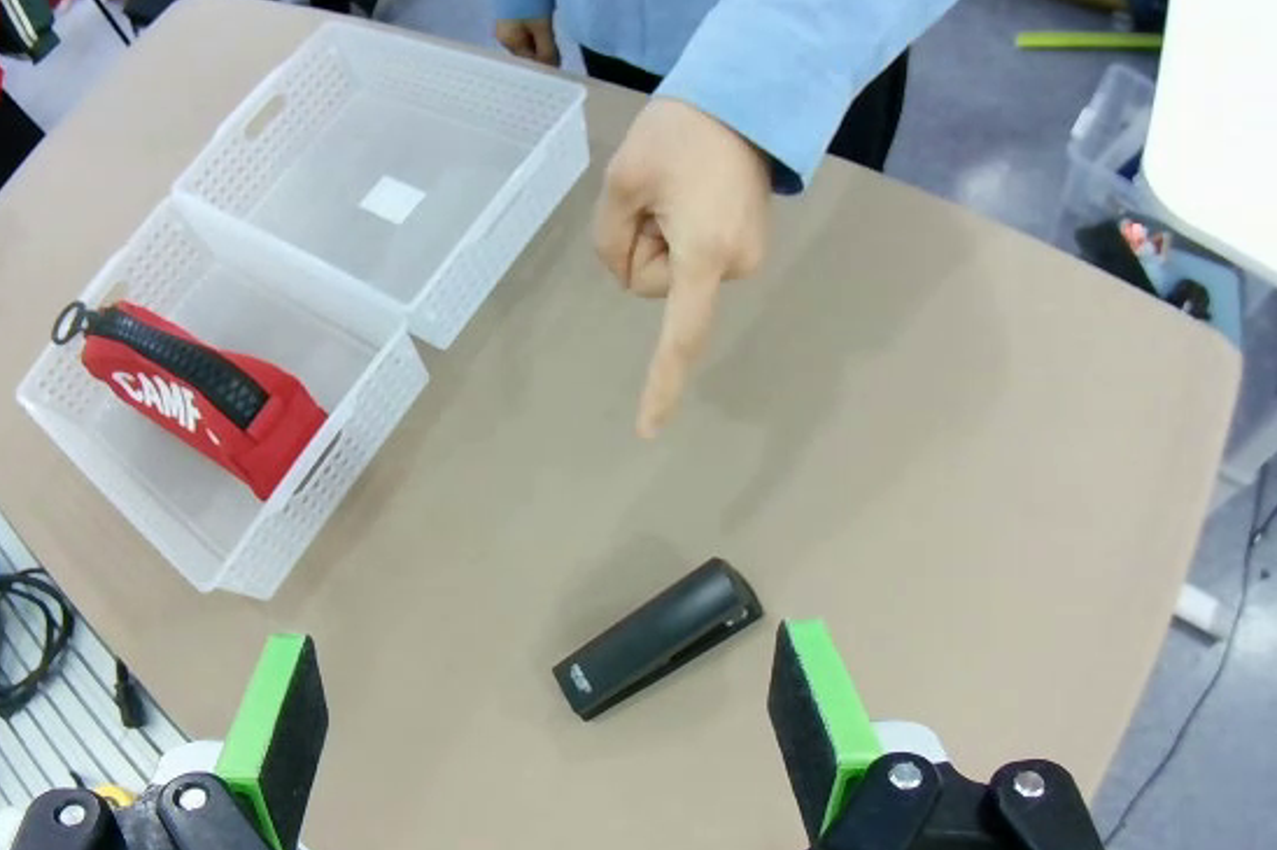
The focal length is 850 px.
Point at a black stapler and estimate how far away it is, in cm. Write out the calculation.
Location: (655, 636)
Opposite edges: (564, 698), (747, 581)
Size in pixels = √((747 − 564)² + (698 − 581)²) = 217 px
True size ≈ 11.6 cm
Depth = focal length × true size / size in pixels = 850 × 11.6 / 217 = 45.4 cm
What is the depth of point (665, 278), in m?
0.432
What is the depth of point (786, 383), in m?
0.521
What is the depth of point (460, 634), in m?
0.506
